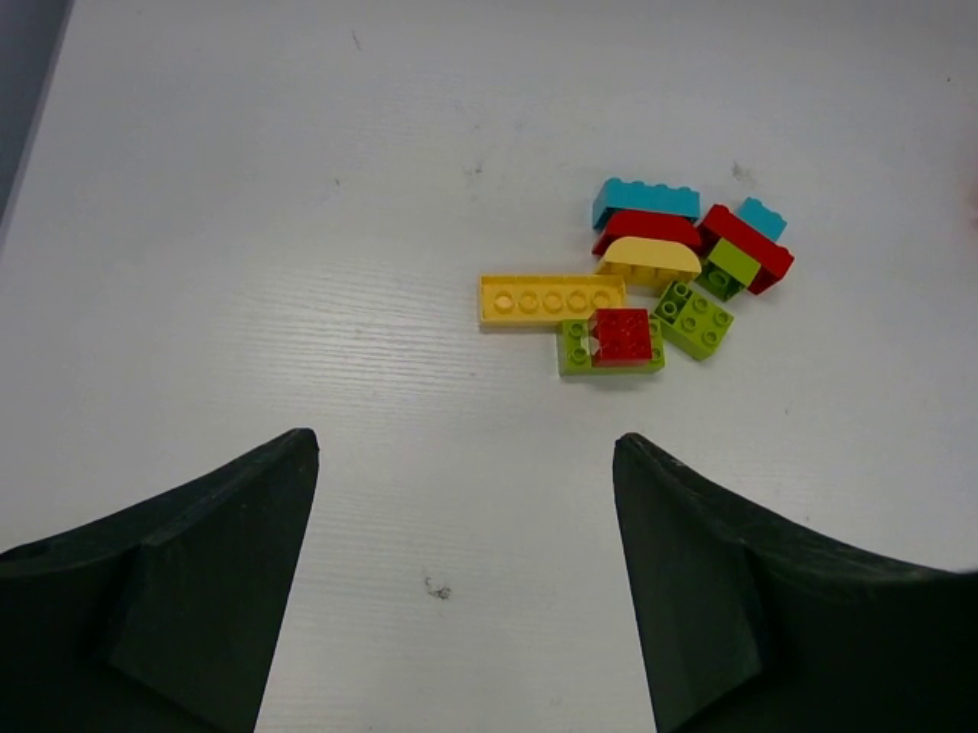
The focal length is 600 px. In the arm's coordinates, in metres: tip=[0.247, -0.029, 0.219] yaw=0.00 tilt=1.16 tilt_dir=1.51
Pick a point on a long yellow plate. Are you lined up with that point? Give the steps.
Long yellow plate: pixel (550, 298)
Going straight down, the gripper lands at: (430, 501)
Offset right in the image ≈ 0.073 m
Offset up in the image ≈ 0.125 m
Image right, in the arm's axes = (cos(yaw), sin(yaw)) = (cos(0.00), sin(0.00)) = (1.000, 0.000)
Image up, in the arm's axes = (-sin(yaw), cos(yaw)) = (0.000, 1.000)
Move = offset right × image right + offset up × image up = 0.073 × (1.000, 0.000) + 0.125 × (0.000, 1.000) = (0.073, 0.125) m
Goal = tip + move = (0.247, -0.029) + (0.073, 0.125) = (0.320, 0.096) m
Distance to move = √(0.073² + 0.125²) = 0.145 m
Lined up (within 0.02 m)? 0.145 ≥ 0.02, so no
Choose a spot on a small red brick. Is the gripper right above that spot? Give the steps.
Small red brick: pixel (622, 336)
Going straight down, the gripper lands at: (430, 501)
Offset right in the image ≈ 0.108 m
Offset up in the image ≈ 0.092 m
Image right, in the arm's axes = (cos(yaw), sin(yaw)) = (cos(0.00), sin(0.00)) = (1.000, 0.000)
Image up, in the arm's axes = (-sin(yaw), cos(yaw)) = (0.000, 1.000)
Move = offset right × image right + offset up × image up = 0.108 × (1.000, 0.000) + 0.092 × (0.000, 1.000) = (0.108, 0.092) m
Goal = tip + move = (0.247, -0.029) + (0.108, 0.092) = (0.355, 0.063) m
Distance to move = √(0.108² + 0.092²) = 0.142 m
Lined up (within 0.02 m)? 0.142 ≥ 0.02, so no
